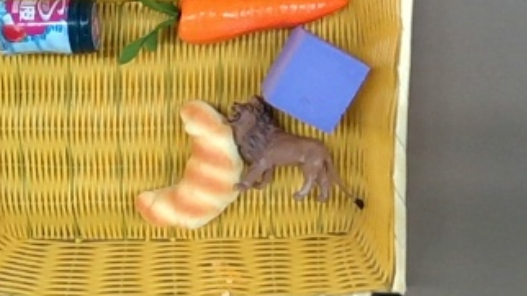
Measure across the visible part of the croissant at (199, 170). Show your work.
Real size ≈ 10.2 cm
Endpoints: (173, 225), (225, 119)
Size in pixels = √((225 - 173)² + (225 - 119)²) = 118 px
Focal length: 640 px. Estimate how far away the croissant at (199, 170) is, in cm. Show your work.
Depth = focal length · real size / size in pixels = 640 · 10.2 / 118 = 55.3 cm
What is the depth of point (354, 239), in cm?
55.4
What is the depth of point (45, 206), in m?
0.57
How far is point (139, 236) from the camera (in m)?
0.58
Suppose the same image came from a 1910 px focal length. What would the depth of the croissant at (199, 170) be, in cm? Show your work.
Depth = focal length · real size / size in pixels = 1910 · 10.2 / 118 = 165.1 cm
